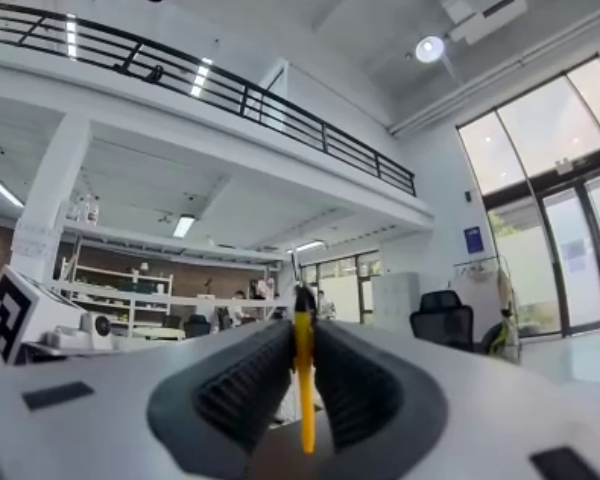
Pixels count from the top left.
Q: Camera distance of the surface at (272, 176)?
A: Around 2164 millimeters.
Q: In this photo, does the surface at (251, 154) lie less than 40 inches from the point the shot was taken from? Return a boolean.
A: False
